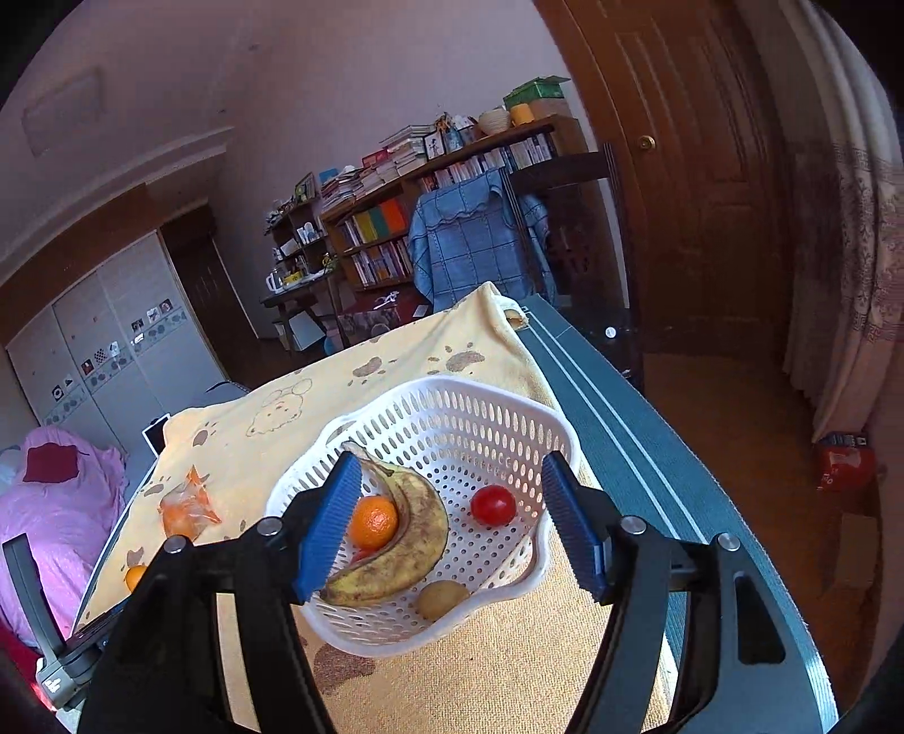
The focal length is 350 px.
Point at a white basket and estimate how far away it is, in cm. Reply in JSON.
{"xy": [466, 434], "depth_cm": 25.5}
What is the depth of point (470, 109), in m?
1.262
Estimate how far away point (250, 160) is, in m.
2.638
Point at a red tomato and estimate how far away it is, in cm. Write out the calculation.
Location: (494, 506)
Edges: (470, 505), (516, 505)
Span in the image = 516 - 470 = 46 px
Actual span ~ 2.9 cm
Distance = focal length * actual span / span in the image = 350 * 2.9 / 46 = 22.1 cm
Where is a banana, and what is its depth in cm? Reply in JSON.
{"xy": [406, 559], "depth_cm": 17.2}
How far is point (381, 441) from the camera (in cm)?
25.9
